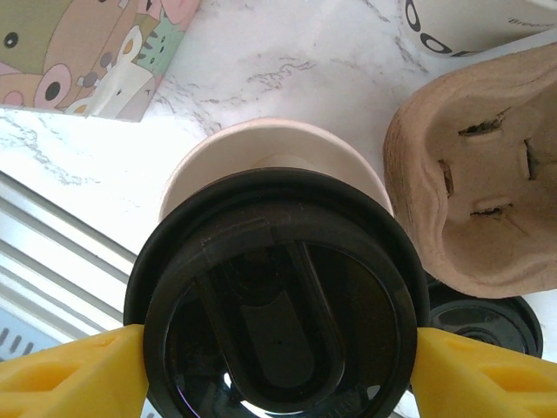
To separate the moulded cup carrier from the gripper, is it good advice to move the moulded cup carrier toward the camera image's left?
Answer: No.
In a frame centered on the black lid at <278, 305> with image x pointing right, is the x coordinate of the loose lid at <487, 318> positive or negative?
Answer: Positive.
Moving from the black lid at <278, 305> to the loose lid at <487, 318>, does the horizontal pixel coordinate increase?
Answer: Yes.
